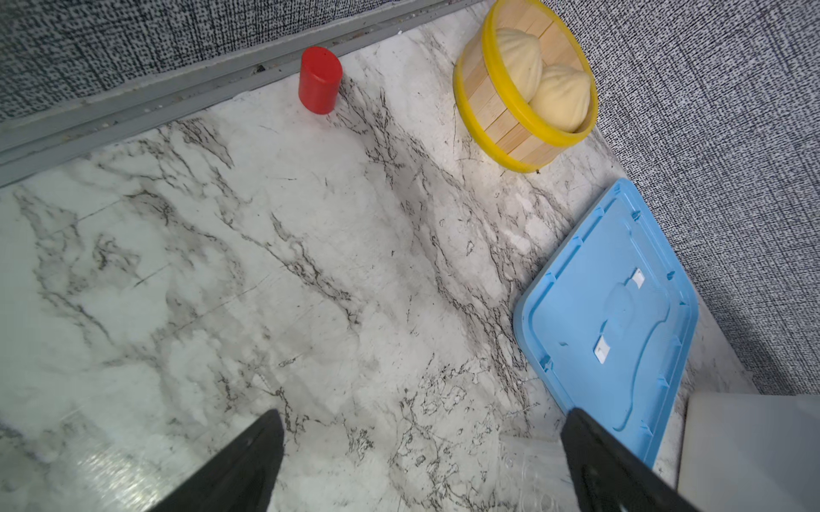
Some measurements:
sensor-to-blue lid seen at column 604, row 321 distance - 36 centimetres
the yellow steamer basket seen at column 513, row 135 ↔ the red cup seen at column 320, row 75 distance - 19 centimetres
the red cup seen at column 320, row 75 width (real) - 3 centimetres
